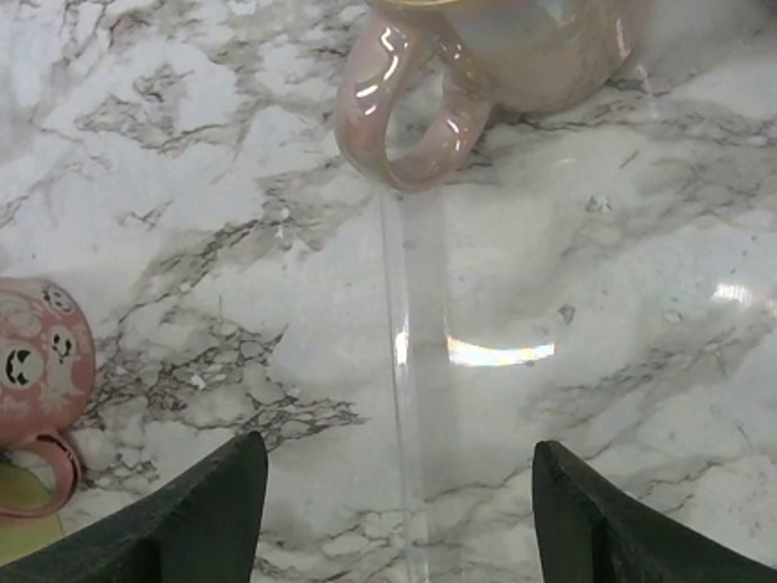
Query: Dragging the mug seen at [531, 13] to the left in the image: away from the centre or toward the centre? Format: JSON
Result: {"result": "toward the centre"}
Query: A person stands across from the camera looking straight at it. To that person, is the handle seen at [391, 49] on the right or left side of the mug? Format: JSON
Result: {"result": "right"}
